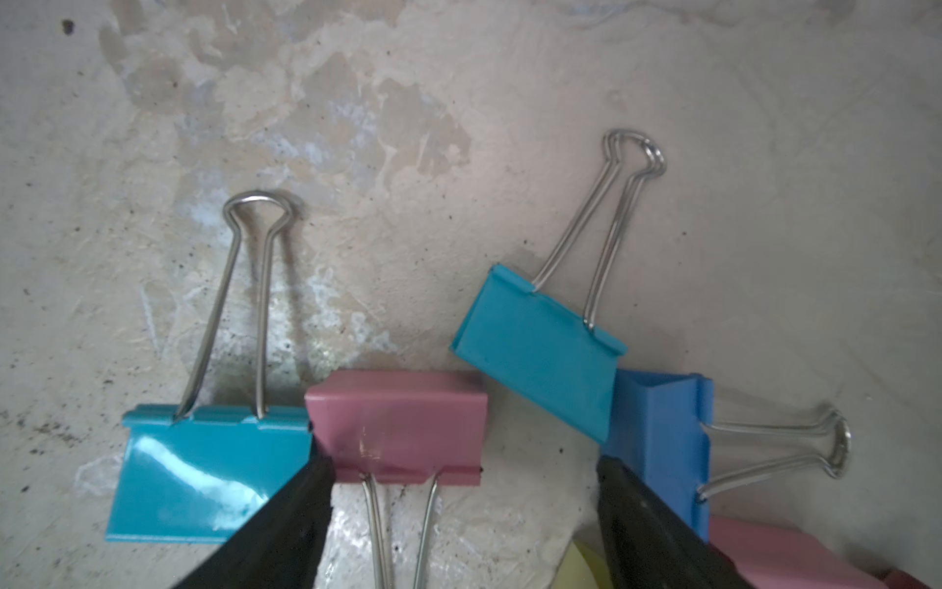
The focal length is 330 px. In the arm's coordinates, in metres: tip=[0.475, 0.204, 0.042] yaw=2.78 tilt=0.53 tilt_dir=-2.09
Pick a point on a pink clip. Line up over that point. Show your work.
Pink clip: at (398, 423)
Where the gripper would land: (465, 468)
Offset right in the image: about -0.020 m
Offset up in the image: about 0.014 m
Image right, in the arm's axes = (cos(yaw), sin(yaw)) = (cos(2.78), sin(2.78)) = (-0.935, 0.354)
Image up, in the arm's axes = (-sin(yaw), cos(yaw)) = (-0.354, -0.935)
Move = offset right * image right + offset up * image up = -0.020 * (-0.935, 0.354) + 0.014 * (-0.354, -0.935) = (0.014, -0.020) m
Target = tip + move = (0.475, 0.204) + (0.014, -0.020) = (0.489, 0.184) m
Length of the move = sqrt(0.014^2 + (-0.020)^2) = 0.024 m
Lined up before the move (within 0.02 m)? 0.024 >= 0.02, so no
